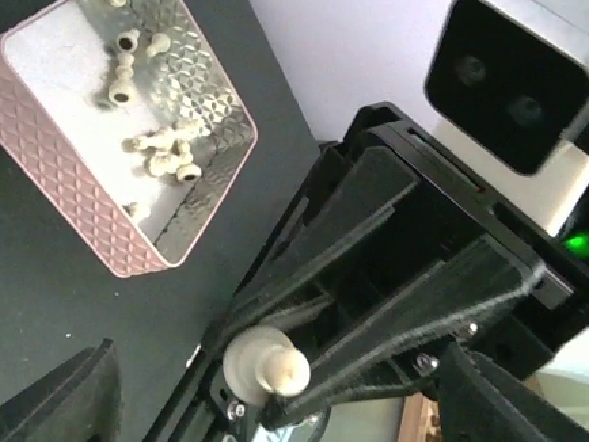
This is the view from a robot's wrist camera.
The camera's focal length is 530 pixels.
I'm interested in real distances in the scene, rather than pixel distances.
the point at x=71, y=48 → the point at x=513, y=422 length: 0.375 m
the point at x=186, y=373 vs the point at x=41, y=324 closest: The point at x=41, y=324
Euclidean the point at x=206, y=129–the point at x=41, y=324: 0.219 m
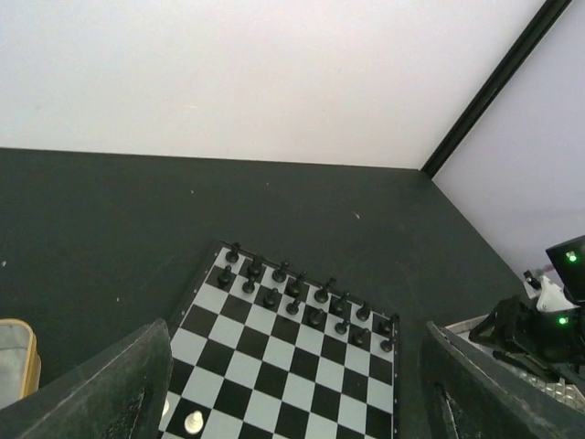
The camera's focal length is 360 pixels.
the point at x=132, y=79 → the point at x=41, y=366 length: 0.379 m
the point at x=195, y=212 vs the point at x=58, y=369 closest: The point at x=58, y=369
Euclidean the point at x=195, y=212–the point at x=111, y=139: 0.186 m
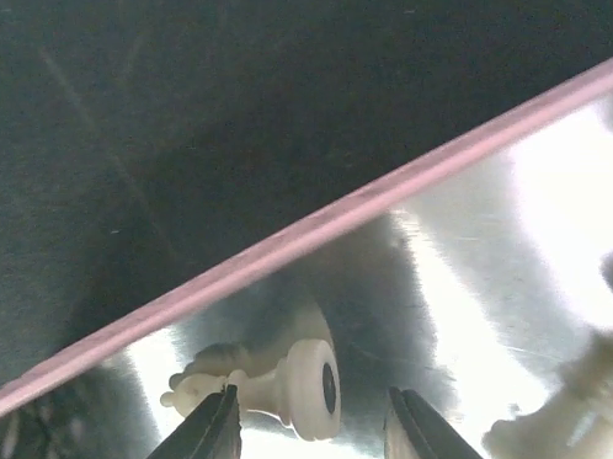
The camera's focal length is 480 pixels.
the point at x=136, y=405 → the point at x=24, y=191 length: 0.055 m
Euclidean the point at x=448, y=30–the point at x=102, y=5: 0.073 m
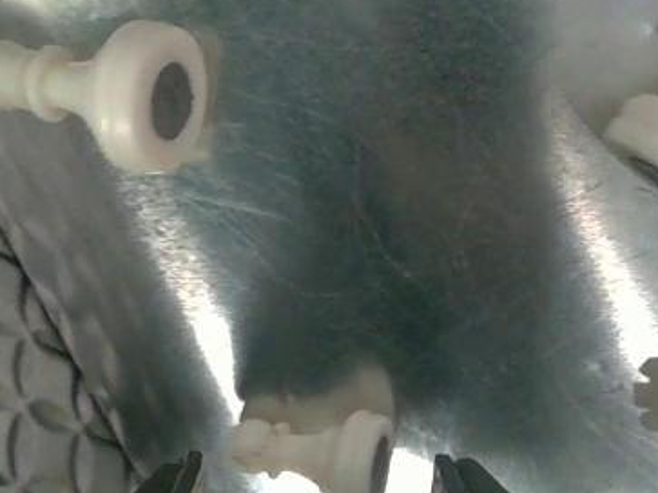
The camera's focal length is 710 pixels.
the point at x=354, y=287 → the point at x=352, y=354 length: 0.011 m
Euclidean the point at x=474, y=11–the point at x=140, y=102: 0.046 m
